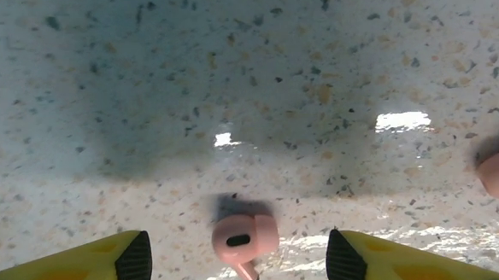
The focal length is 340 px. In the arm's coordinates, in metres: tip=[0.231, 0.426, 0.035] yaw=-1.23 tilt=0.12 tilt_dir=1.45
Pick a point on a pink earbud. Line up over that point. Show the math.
Pink earbud: at (244, 238)
Going straight down, the gripper lands at: (243, 220)
Offset right in the image ≈ 0.001 m
Offset up in the image ≈ -0.005 m
Image right, in the arm's axes = (cos(yaw), sin(yaw)) = (cos(-1.23), sin(-1.23)) = (0.334, -0.942)
Image up, in the arm's axes = (-sin(yaw), cos(yaw)) = (0.942, 0.334)
Move = offset right × image right + offset up × image up = 0.001 × (0.334, -0.942) + (-0.005) × (0.942, 0.334) = (-0.004, -0.003) m
Goal = tip + move = (0.231, 0.426) + (-0.004, -0.003) = (0.227, 0.423) m
Length of the move = √((-0.004)² + (-0.003)²) = 0.005 m
Lined up to begin with (within 0.02 m)? 0.005 < 0.02, so yes
